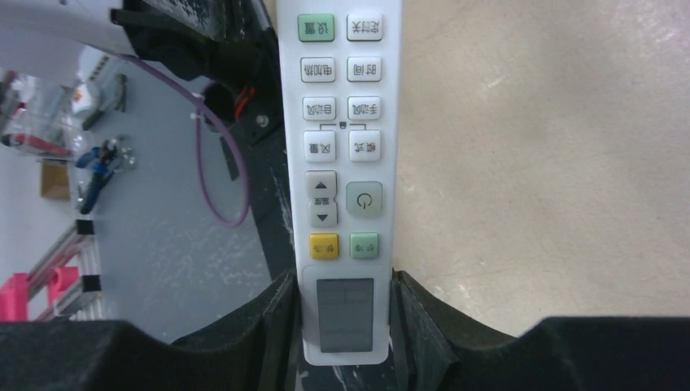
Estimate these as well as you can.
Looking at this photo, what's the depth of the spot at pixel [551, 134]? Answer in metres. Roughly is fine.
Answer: around 0.25 metres
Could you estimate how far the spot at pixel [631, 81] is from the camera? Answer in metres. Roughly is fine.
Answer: around 0.23 metres
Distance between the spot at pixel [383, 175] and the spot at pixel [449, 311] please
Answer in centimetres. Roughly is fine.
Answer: around 5 centimetres
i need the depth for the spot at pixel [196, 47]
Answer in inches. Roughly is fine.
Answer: around 13 inches
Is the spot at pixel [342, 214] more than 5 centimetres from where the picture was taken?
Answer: yes
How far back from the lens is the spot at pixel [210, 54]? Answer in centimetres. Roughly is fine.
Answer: around 36 centimetres
